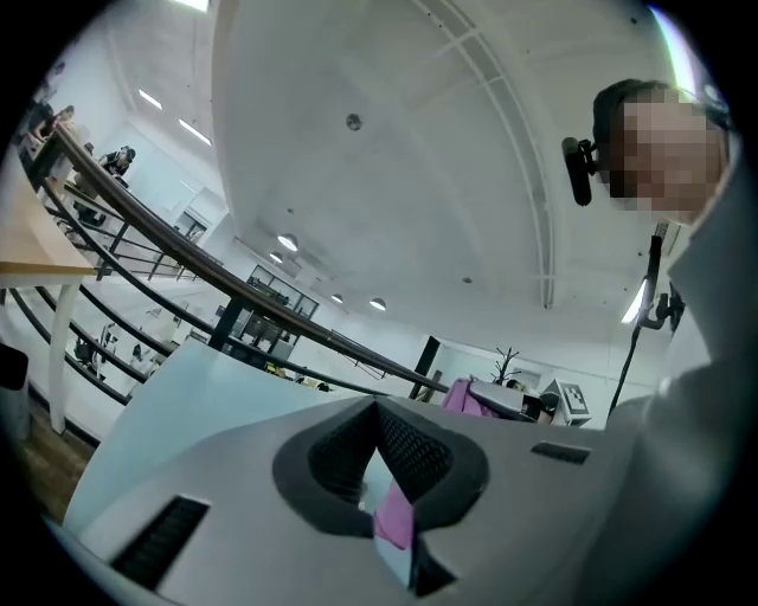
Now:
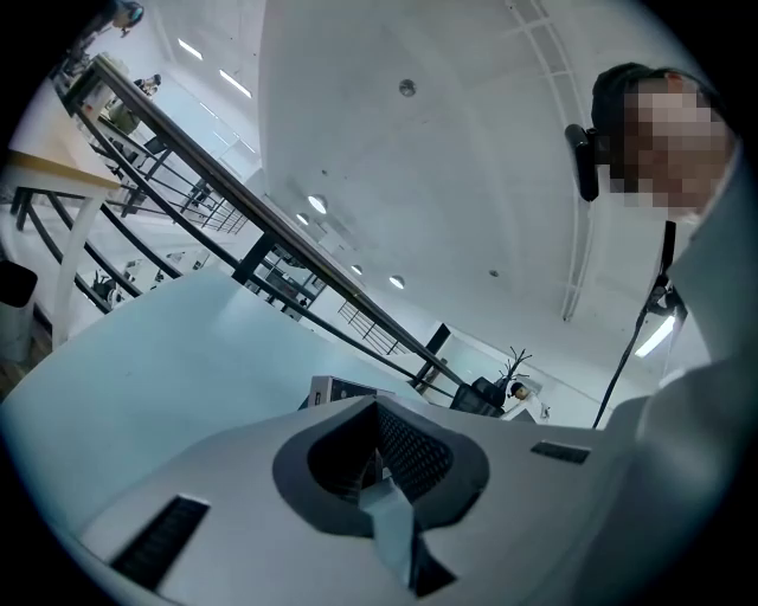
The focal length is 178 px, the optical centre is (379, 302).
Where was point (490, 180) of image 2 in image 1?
[446, 194]
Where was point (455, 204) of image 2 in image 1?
[418, 222]
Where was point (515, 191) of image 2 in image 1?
[472, 199]
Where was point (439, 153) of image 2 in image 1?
[395, 177]
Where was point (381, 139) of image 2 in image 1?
[339, 171]
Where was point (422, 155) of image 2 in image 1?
[379, 182]
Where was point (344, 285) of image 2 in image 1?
[317, 333]
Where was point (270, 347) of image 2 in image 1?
[252, 410]
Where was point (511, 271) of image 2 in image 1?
[482, 275]
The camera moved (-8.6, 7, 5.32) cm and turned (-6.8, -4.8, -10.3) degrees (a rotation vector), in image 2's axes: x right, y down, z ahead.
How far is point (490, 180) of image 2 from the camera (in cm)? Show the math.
In image 1: (446, 194)
Lens distortion: too large to triangulate
Estimated depth ≈ 209.2 cm
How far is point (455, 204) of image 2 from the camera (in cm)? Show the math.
In image 1: (418, 222)
Lens distortion: too large to triangulate
Estimated depth ≈ 279.2 cm
